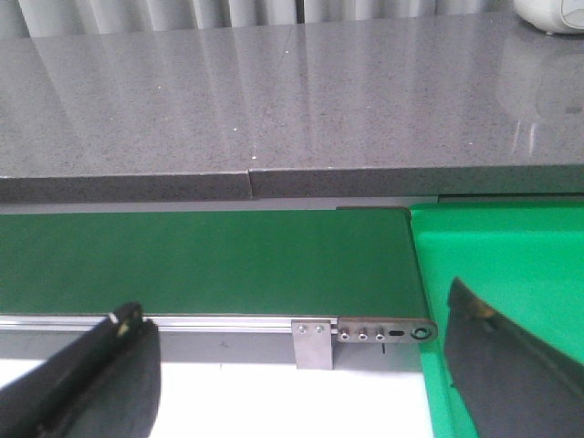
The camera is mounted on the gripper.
Which is farther out, point column 356, row 282 or point column 289, row 214? Answer: point column 289, row 214
Is point column 484, row 64 nearer the camera than point column 300, row 190 is? Answer yes or no. Answer: no
Need the farther of point column 202, row 131 and point column 543, row 290 from the camera. Answer: point column 202, row 131
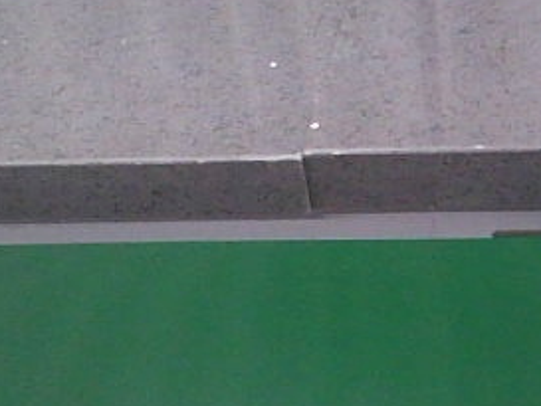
Which is farther out, point column 268, row 208 or point column 104, row 24? Answer: point column 104, row 24
Is point column 161, row 86 nearer the camera than point column 468, row 321 is? Answer yes or no. Answer: no
Need the farther of point column 4, row 135 and point column 484, row 282 from the camera. Answer: point column 4, row 135
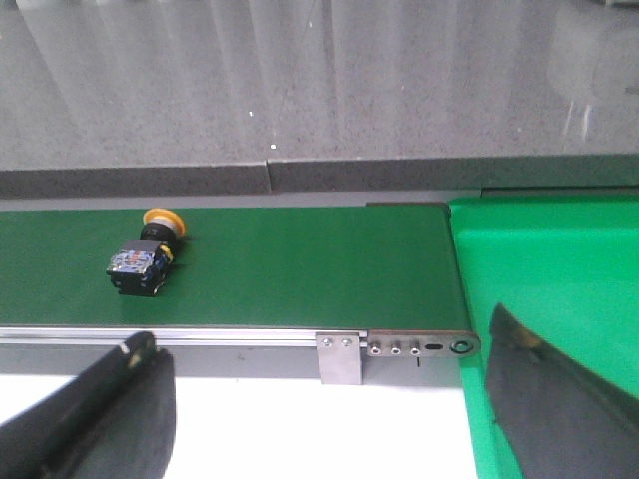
Which is farther out, point column 319, row 455 or point column 501, row 200? Answer: point column 501, row 200
Is point column 458, row 73 nearer the camera than point column 310, row 346 is? Answer yes or no. Answer: no
Need the farther of point column 199, row 240 and point column 474, row 50 from the camera. Answer: point column 474, row 50
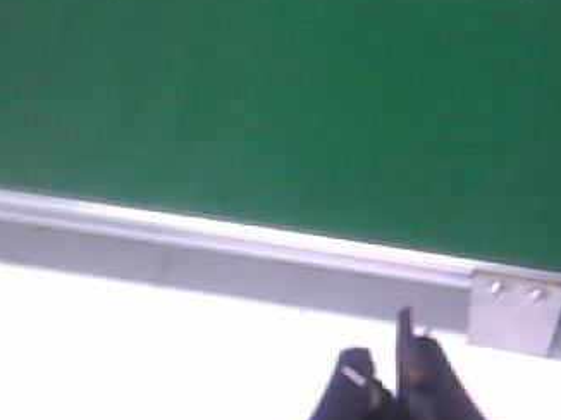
Which is farther out, point column 167, row 389 or point column 367, row 210? Answer: point column 167, row 389
